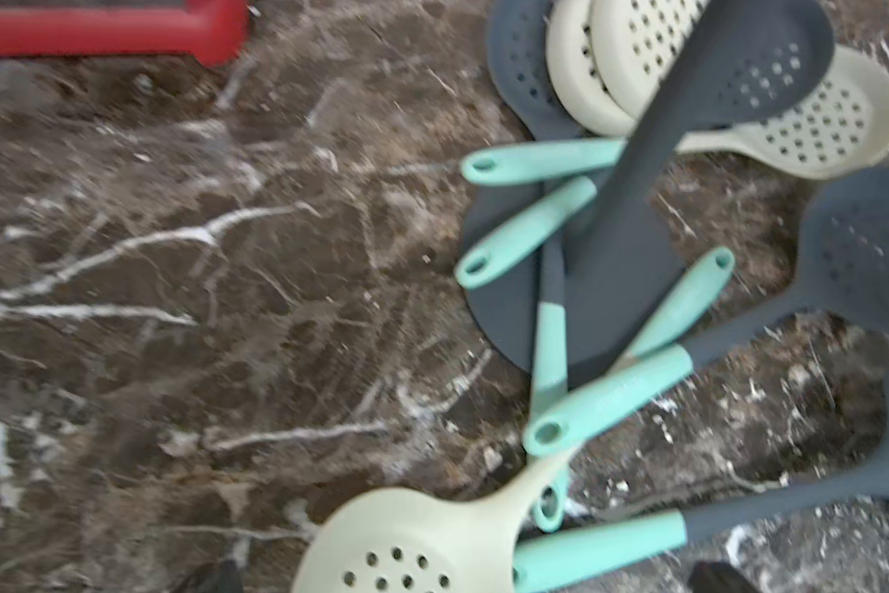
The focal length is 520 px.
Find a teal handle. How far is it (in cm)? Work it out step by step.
Location: (564, 558)
Edge pixels: (513, 571), (686, 530)
Apparent span = sqrt((686 - 513)**2 + (571 - 530)**2) = 178 px
True span ~ 8.6 cm
Depth = focal length * true span / apparent span = 520 * 8.6 / 178 = 25.1 cm
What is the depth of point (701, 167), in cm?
36.7
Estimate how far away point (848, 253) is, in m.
0.34
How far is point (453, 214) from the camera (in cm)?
31.6
